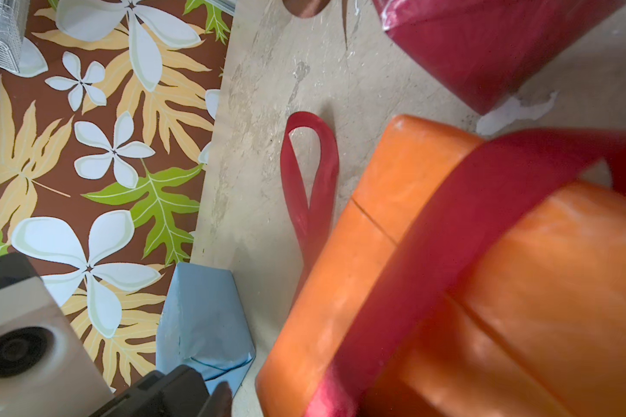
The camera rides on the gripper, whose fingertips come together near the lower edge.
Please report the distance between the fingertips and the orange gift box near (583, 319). Looks like 7.8cm.
